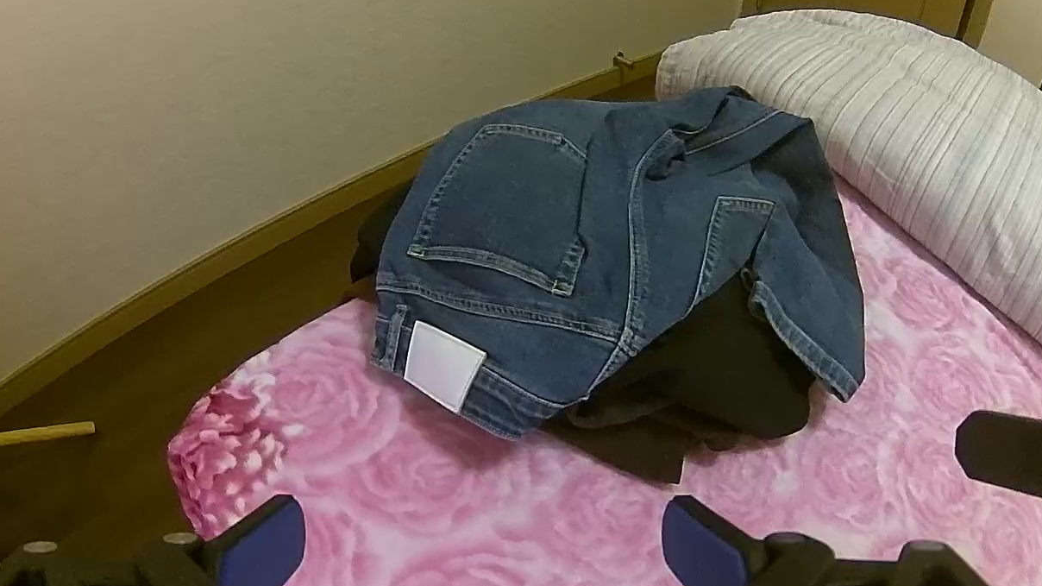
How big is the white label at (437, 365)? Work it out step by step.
True size ~ 4.3 cm
Edge pixels: (424, 393), (452, 336)
Size in pixels = sqrt((452 - 424)**2 + (393 - 336)**2) = 64 px
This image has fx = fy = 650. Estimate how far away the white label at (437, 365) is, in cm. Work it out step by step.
Depth = focal length * true size / size in pixels = 650 * 4.3 / 64 = 43.7 cm
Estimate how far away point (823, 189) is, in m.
0.53
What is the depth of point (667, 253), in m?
0.43
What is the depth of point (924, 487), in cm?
42.3
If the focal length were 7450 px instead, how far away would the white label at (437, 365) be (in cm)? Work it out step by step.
Depth = focal length * true size / size in pixels = 7450 * 4.3 / 64 = 500.5 cm
